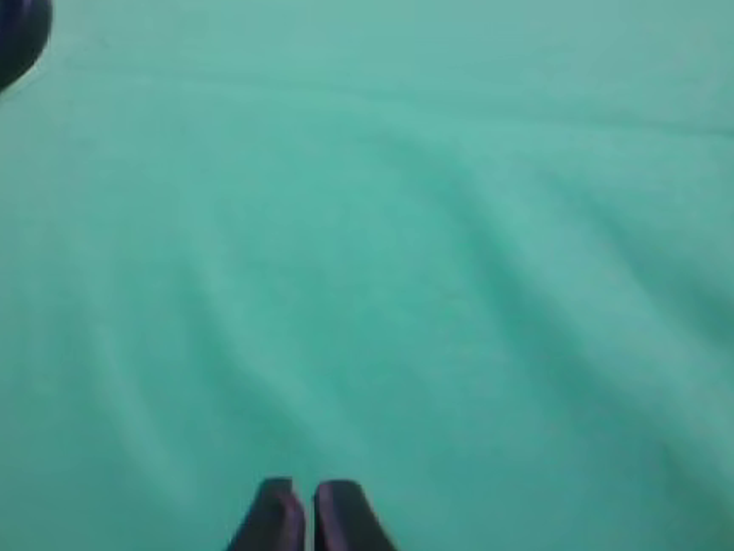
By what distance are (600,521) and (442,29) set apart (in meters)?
0.197

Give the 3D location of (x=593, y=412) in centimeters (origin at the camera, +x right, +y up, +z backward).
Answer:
(8.3, -5.0, -31.2)

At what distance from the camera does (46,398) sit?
0.307 meters

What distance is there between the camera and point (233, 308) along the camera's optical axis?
0.315m

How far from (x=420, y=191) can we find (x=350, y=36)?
2.78 inches

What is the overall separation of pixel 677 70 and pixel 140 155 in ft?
0.699

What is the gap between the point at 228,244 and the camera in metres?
0.321

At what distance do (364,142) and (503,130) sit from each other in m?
0.054

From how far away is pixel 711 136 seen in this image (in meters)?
0.333

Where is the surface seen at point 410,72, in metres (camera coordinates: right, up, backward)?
(0.017, 0.081, -0.336)

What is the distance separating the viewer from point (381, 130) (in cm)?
33.1

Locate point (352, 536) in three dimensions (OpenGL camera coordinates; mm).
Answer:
(-2, -30, -96)

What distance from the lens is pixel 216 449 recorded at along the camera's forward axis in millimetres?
304

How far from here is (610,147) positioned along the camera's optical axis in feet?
1.087

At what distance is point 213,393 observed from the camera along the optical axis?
0.308 m

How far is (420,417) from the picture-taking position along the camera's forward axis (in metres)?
0.309

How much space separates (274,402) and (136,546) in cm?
7.1

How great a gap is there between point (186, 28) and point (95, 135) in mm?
58
